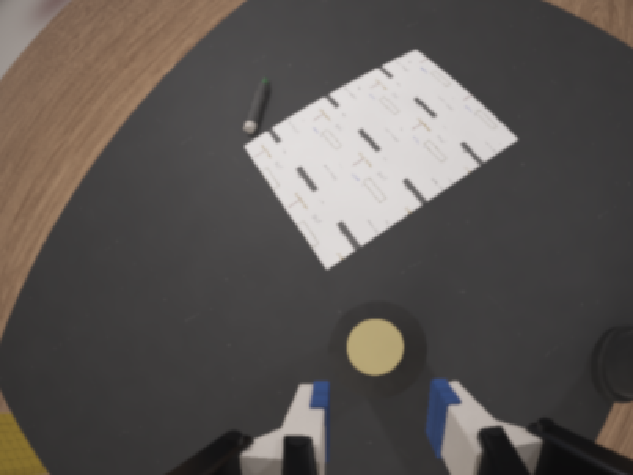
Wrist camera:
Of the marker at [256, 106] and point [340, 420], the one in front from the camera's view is point [340, 420].
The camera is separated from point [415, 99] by 0.437 meters.
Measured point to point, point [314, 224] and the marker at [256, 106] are 0.199 meters apart.
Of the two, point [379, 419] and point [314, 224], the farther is point [314, 224].
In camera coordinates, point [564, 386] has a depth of 0.283 meters.
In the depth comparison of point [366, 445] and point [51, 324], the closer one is point [366, 445].
